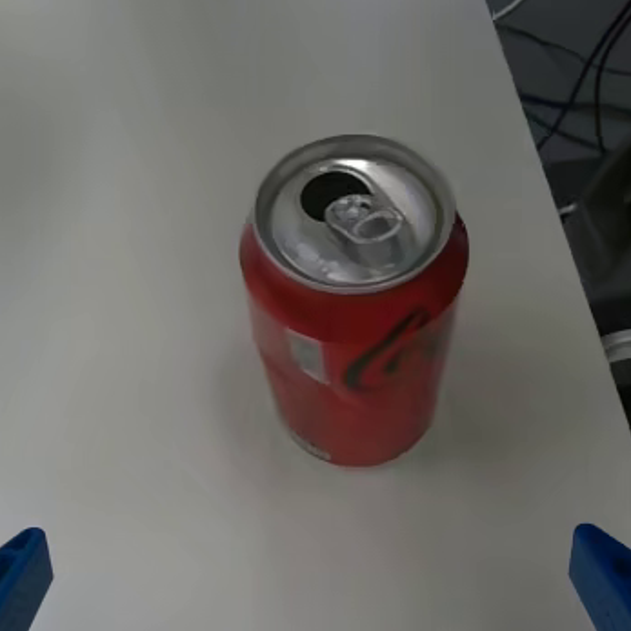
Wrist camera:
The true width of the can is six centimetres.
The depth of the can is nineteen centimetres.
